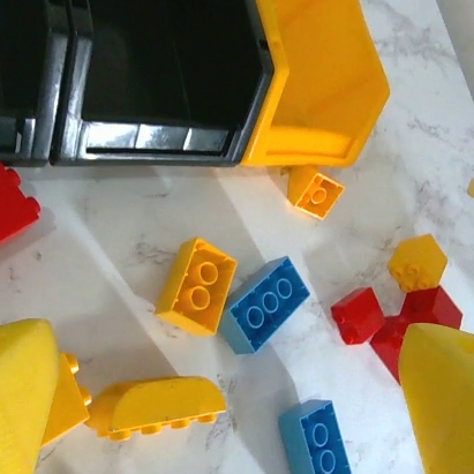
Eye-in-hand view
A graduated filter darkens the photo progressively toward its bottom edge. Which of the blue lego at <309, 428> or the yellow lego at <192, 303> gets darkened more?
=> the blue lego
Placing cropped thumbnails of the yellow lego at <192, 303> and the blue lego at <309, 428> side by side in their original left-to-right order, which would be at the right end, the blue lego at <309, 428> or the yellow lego at <192, 303>?
=> the blue lego
Reading this image like a line of English text, which would you reach first, the blue lego at <309, 428> or the yellow lego at <192, 303>?
=> the yellow lego
